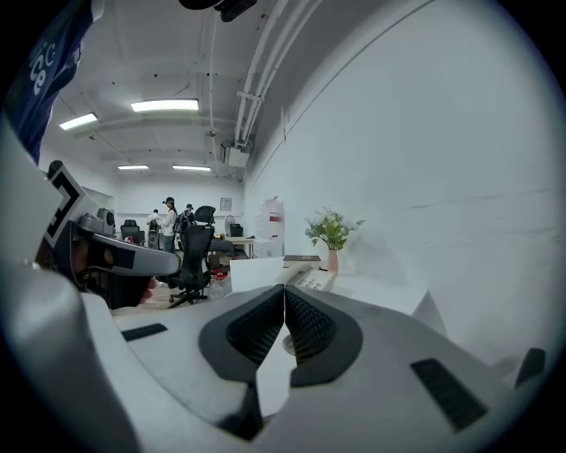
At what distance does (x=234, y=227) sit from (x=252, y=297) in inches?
186.57

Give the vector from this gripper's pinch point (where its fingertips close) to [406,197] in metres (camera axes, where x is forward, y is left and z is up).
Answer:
(0.299, -0.487, 0.145)

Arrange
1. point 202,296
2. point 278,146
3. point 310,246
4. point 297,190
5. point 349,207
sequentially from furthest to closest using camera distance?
point 278,146
point 202,296
point 297,190
point 310,246
point 349,207

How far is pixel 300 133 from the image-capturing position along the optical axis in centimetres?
118.7

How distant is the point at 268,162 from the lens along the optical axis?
7.036 feet

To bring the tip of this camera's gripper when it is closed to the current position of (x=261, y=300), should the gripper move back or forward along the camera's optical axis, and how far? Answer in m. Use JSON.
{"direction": "back", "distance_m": 0.025}

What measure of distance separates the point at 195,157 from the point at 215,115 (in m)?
2.132

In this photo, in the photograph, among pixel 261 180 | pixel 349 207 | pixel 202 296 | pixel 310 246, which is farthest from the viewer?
pixel 261 180

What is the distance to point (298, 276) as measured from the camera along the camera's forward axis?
1.542 feet

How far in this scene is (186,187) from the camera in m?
4.436

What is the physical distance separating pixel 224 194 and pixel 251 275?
5.011 metres

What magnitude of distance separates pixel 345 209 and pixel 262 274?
0.570m

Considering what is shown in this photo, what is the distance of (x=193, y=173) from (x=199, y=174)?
24.4cm

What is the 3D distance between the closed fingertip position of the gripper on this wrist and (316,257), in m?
0.763

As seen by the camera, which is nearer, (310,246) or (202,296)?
(310,246)

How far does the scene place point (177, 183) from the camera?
431.0 centimetres

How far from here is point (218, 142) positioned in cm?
302.9

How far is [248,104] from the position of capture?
1687mm

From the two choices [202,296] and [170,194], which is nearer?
[202,296]

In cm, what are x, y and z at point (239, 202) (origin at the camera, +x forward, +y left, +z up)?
(512.7, 171.9, 76.5)

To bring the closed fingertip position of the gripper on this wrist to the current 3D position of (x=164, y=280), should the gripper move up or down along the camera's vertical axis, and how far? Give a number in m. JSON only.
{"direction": "down", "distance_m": 0.556}

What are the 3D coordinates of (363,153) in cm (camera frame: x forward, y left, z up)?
(58.3, -41.3, 34.9)

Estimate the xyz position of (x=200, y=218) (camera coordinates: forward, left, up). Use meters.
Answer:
(1.274, 0.863, 0.026)

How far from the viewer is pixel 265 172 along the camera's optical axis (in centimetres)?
225.8

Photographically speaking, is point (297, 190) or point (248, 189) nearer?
point (297, 190)

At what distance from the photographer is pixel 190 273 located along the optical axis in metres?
1.155

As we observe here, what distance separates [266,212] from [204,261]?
901 millimetres
